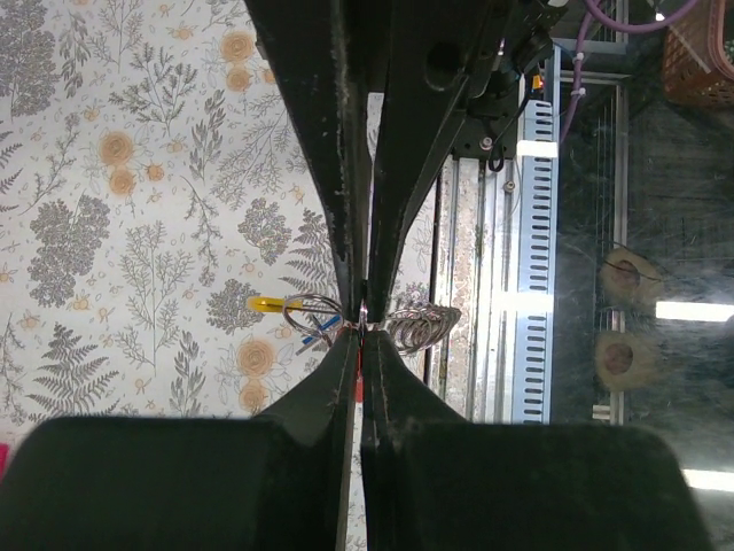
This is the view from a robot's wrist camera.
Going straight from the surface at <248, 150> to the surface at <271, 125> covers 3.9 centimetres.
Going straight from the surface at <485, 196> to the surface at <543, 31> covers 16.8 centimetres.
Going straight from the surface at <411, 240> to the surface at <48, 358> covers 41.4 centimetres.
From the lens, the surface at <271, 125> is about 50.6 centimetres away.
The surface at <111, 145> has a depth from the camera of 50.5 centimetres.
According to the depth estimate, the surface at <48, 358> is 47.8 centimetres from the camera.
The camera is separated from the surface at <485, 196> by 49.4 centimetres.
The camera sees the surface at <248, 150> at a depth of 50.3 centimetres.
